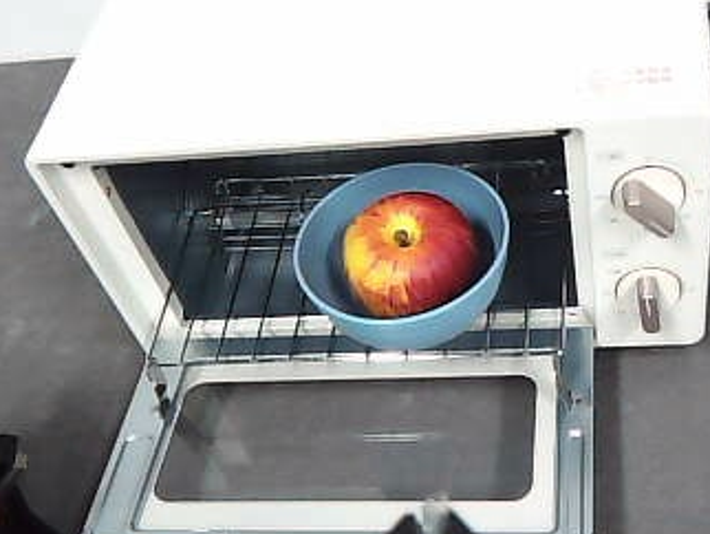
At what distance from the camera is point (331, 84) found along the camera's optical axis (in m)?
0.524

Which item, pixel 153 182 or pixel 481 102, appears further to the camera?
pixel 153 182

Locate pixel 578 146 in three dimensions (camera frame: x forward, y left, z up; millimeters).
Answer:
(490, -110, 59)

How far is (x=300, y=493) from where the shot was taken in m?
0.609

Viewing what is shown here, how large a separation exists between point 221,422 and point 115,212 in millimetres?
166

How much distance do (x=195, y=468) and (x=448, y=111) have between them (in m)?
0.292

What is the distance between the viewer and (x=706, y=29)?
0.500 meters

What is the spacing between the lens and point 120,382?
2.298 ft

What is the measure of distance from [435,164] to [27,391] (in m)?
0.337

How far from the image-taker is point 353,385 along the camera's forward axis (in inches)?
25.94

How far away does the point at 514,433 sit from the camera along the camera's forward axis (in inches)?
23.84

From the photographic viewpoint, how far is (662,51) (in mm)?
489

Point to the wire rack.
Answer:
(219, 294)

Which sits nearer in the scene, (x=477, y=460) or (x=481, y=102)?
(x=481, y=102)

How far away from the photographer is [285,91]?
528mm

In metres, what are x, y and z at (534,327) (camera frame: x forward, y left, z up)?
(0.604, -0.111, -0.037)

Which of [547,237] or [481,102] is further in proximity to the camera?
[547,237]

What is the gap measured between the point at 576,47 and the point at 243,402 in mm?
319
